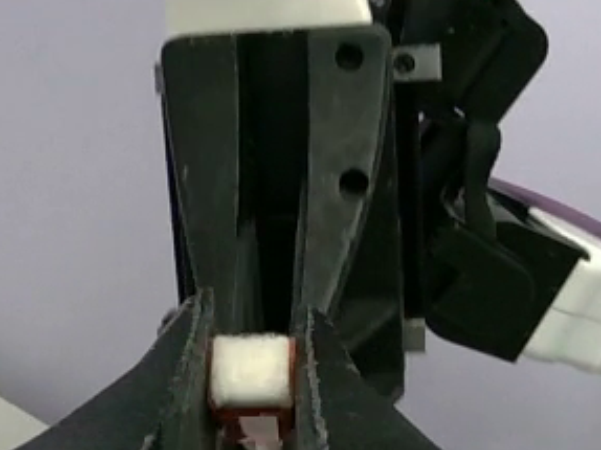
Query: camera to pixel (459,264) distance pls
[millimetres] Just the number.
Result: 303
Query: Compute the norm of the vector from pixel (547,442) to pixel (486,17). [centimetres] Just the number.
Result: 58.3
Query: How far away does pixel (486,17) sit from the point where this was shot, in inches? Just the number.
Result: 11.3
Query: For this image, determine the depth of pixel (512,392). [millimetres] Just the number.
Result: 768
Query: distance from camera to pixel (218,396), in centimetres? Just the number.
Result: 11.6
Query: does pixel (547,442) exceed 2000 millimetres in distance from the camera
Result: no
